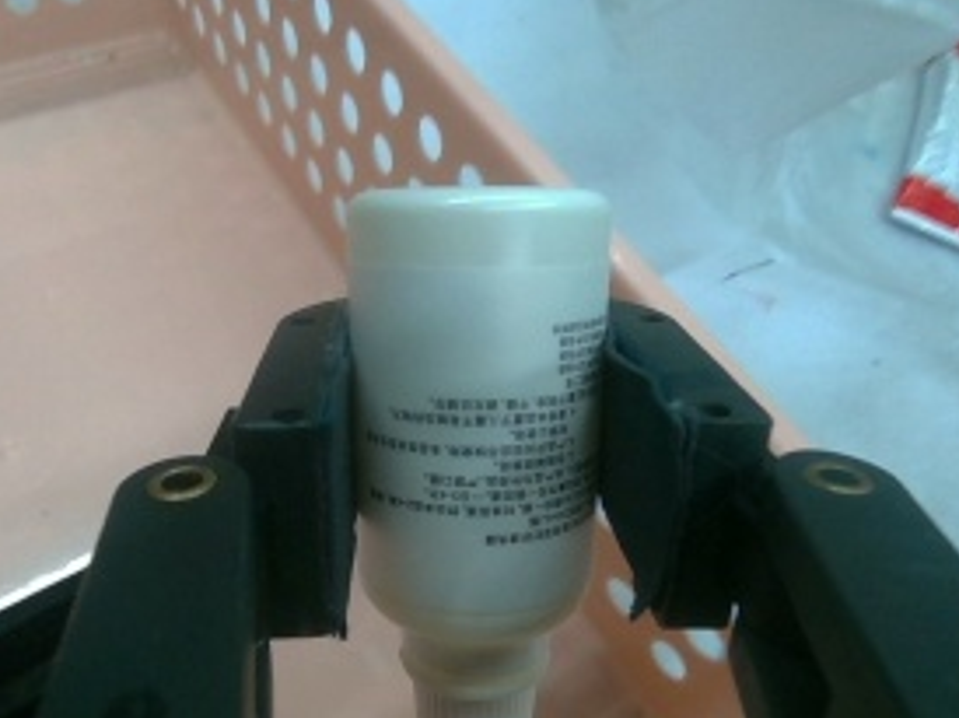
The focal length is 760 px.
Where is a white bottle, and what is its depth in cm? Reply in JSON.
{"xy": [477, 281], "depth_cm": 8.7}
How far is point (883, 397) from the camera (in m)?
0.221
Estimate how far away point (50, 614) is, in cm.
7.0
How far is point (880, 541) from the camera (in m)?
0.066
